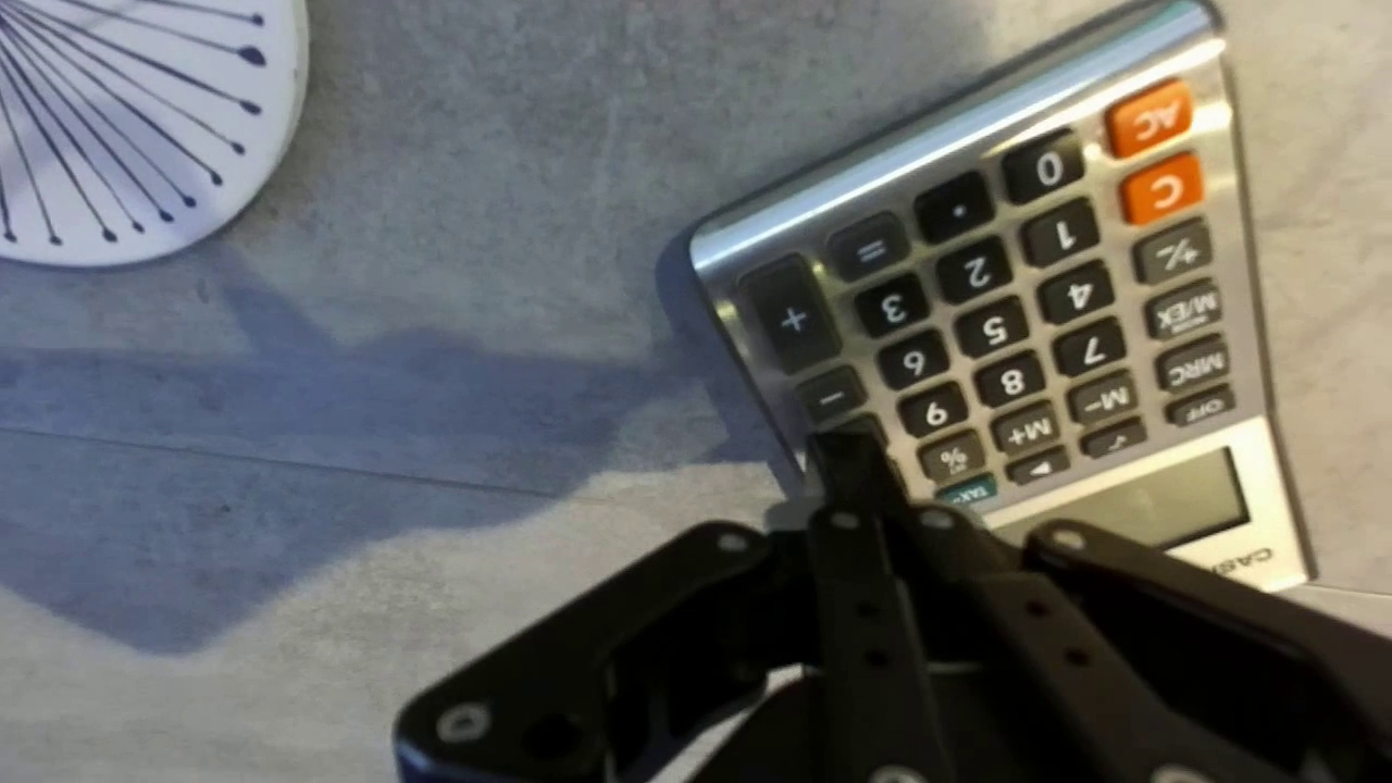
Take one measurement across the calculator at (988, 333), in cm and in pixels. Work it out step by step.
Real size ≈ 10.5 cm
Opposite edges: (744, 374), (1257, 289)
Size in pixels = √((1257 − 744)² + (374 − 289)²) = 520 px
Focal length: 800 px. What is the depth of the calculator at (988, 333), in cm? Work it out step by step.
Distance = focal length × real size ÷ size in pixels = 800 × 10.5 ÷ 520 = 16.2 cm
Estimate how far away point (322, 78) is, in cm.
14.4
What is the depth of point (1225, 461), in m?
0.183
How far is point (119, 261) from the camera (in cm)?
15.4
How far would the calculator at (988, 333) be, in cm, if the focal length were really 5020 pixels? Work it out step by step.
Distance = focal length × real size ÷ size in pixels = 5020 × 10.5 ÷ 520 = 101.4 cm
